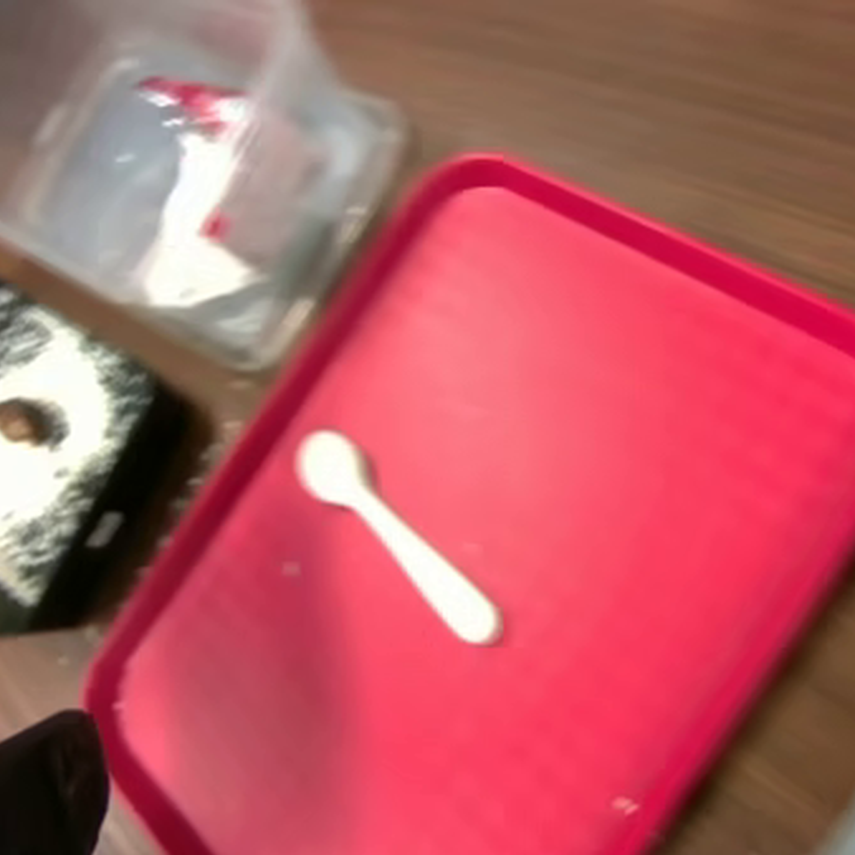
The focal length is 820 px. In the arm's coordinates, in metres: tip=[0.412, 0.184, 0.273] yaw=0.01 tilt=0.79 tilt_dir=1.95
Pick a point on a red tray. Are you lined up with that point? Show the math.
Red tray: pixel (636, 421)
Going straight down, the gripper lands at: (721, 716)
Offset right in the image ≈ -0.033 m
Offset up in the image ≈ 0.135 m
Image right, in the arm's axes = (cos(yaw), sin(yaw)) = (cos(0.01), sin(0.01)) = (1.000, 0.010)
Image up, in the arm's axes = (-sin(yaw), cos(yaw)) = (-0.010, 1.000)
Move = offset right * image right + offset up * image up = -0.033 * (1.000, 0.010) + 0.135 * (-0.010, 1.000) = (-0.034, 0.135) m
Target = tip + move = (0.412, 0.184) + (-0.034, 0.135) = (0.378, 0.319) m
Length of the move = sqrt((-0.034)^2 + 0.135^2) = 0.139 m
Lined up (within 0.02 m)? 0.139 >= 0.02, so no
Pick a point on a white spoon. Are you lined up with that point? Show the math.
White spoon: pixel (332, 466)
Going straight down, the gripper lands at: (721, 716)
Offset right in the image ≈ -0.200 m
Offset up in the image ≈ 0.128 m
Image right, in the arm's axes = (cos(yaw), sin(yaw)) = (cos(0.01), sin(0.01)) = (1.000, 0.010)
Image up, in the arm's axes = (-sin(yaw), cos(yaw)) = (-0.010, 1.000)
Move = offset right * image right + offset up * image up = -0.200 * (1.000, 0.010) + 0.128 * (-0.010, 1.000) = (-0.201, 0.126) m
Target = tip + move = (0.412, 0.184) + (-0.201, 0.126) = (0.211, 0.310) m
Length of the move = sqrt((-0.201)^2 + 0.126^2) = 0.237 m
Lined up (within 0.02 m)? 0.237 >= 0.02, so no
